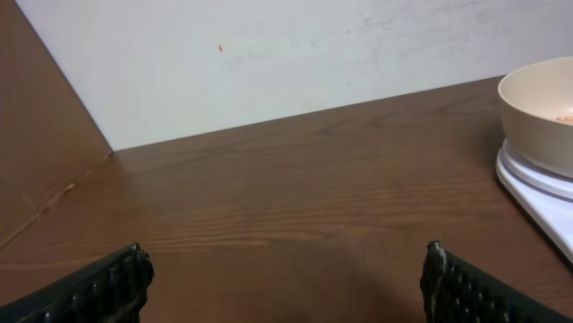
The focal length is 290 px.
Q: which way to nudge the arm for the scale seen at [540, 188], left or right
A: Going by the photo, right.
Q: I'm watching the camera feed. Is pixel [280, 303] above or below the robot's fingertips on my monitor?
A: Pixel [280, 303] appears below the robot's fingertips in the image.
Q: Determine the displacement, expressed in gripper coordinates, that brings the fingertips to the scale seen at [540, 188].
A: Shift 9.3 inches right, 2.7 inches down and 6.3 inches forward.
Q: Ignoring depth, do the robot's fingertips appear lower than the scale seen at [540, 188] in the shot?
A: Yes.
